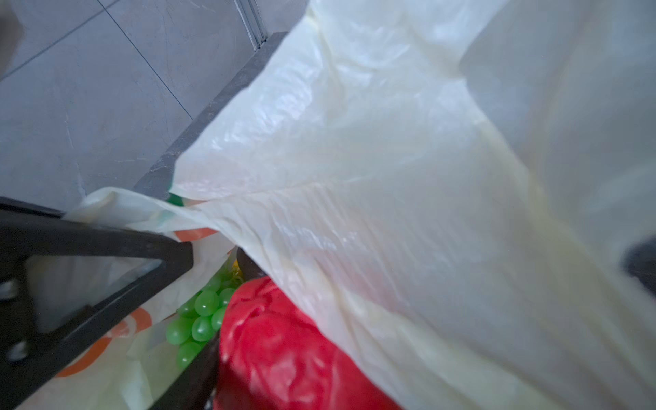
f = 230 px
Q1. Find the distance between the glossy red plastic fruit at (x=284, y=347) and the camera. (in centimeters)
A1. Approx. 6.5cm

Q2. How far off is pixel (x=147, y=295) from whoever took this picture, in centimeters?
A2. Approx. 11.7cm

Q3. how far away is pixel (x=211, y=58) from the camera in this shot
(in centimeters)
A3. Approx. 55.5cm

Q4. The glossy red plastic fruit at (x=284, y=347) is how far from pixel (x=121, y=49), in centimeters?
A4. Approx. 57.8cm

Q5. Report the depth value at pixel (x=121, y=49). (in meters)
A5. Approx. 0.417m

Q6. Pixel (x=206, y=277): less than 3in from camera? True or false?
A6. False

